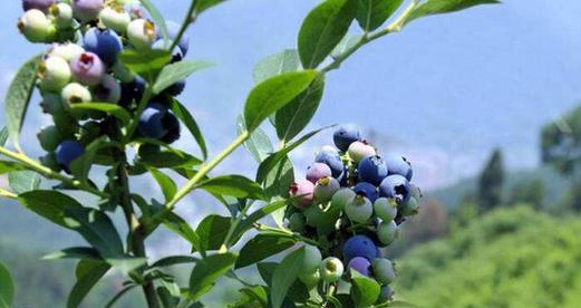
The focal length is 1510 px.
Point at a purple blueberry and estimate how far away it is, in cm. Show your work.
Pixel: (359, 248)
Endpoints: (342, 250), (376, 247)
Size in the image = √((376 − 342)² + (250 − 247)²) = 34 px
Real size ≈ 1.4 cm
Distance from the camera = focal length × real size ÷ size in the image = 1510 × 1.4 ÷ 34 = 62.2 cm
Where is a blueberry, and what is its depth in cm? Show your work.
Pixel: (103, 44)
Endpoints: (86, 32), (117, 54)
Size in the image = √((117 − 86)² + (54 − 32)²) = 38 px
Real size ≈ 1.4 cm
Distance from the camera = focal length × real size ÷ size in the image = 1510 × 1.4 ÷ 38 = 55.6 cm
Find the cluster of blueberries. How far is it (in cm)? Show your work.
Pixel: (351, 210)
Endpoints: (336, 281), (358, 130)
Size in the image = √((358 − 336)² + (281 − 130)²) = 153 px
Real size ≈ 6.6 cm
Distance from the camera = focal length × real size ÷ size in the image = 1510 × 6.6 ÷ 153 = 65.1 cm
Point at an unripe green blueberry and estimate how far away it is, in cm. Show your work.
Pixel: (36, 27)
Endpoints: (21, 17), (54, 37)
Size in the image = √((54 − 21)² + (37 − 17)²) = 39 px
Real size ≈ 1.4 cm
Distance from the camera = focal length × real size ÷ size in the image = 1510 × 1.4 ÷ 39 = 54.2 cm
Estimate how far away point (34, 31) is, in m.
0.560
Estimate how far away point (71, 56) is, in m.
0.541
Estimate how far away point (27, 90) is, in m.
0.547
